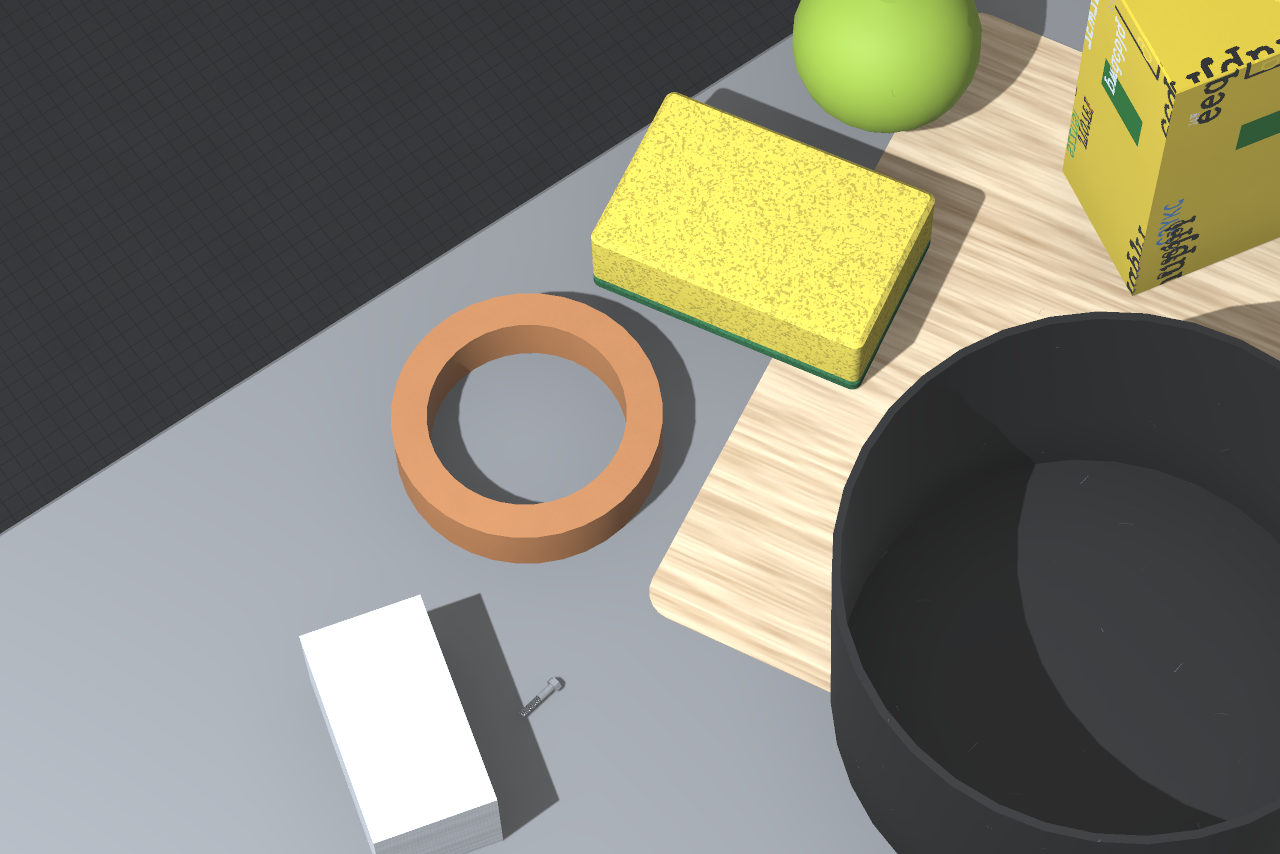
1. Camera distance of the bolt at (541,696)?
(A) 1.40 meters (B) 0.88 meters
A
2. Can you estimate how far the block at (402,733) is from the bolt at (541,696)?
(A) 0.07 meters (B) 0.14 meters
A
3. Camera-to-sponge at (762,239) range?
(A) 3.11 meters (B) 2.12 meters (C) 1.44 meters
C
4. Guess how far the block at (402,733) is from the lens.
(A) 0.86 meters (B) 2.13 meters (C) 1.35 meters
C
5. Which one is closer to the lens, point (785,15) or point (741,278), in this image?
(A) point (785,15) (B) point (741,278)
B
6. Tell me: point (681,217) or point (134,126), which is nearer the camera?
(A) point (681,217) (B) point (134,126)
A
